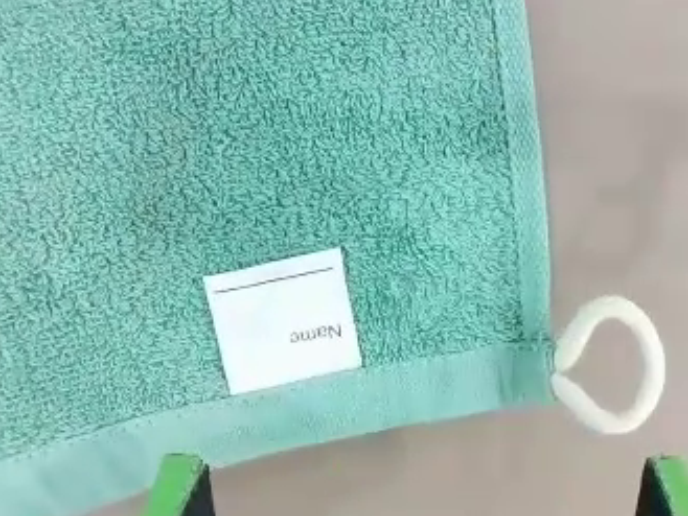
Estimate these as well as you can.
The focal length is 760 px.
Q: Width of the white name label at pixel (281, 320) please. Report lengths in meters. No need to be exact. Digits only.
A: 0.03
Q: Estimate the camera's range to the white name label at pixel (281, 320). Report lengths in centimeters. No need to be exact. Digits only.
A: 18
